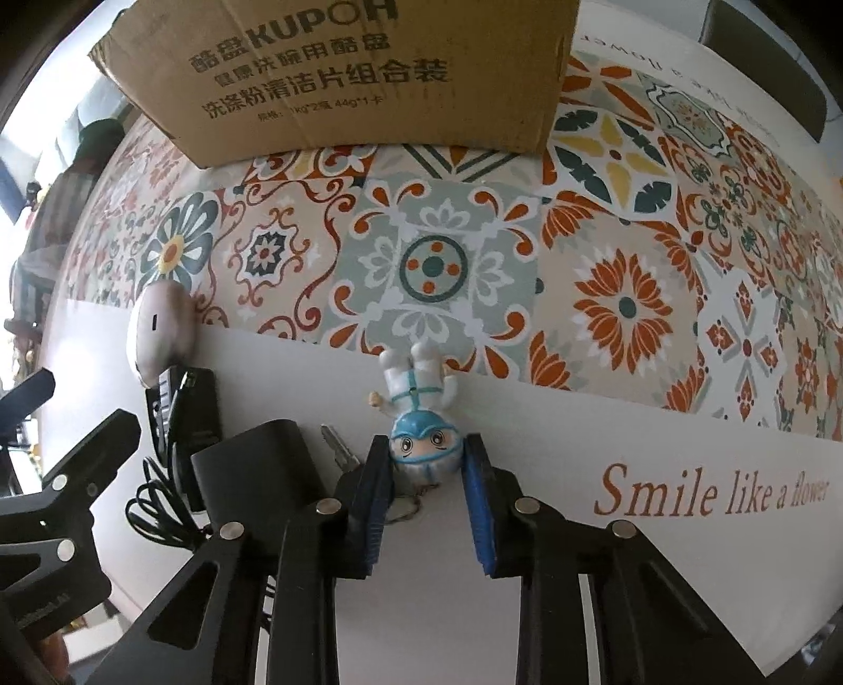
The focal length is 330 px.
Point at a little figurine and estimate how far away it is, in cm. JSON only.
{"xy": [425, 446], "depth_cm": 10.5}
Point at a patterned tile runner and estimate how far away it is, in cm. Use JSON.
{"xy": [657, 260], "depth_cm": 12.7}
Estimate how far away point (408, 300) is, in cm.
13.7
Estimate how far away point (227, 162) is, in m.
0.16
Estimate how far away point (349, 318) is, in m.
0.14
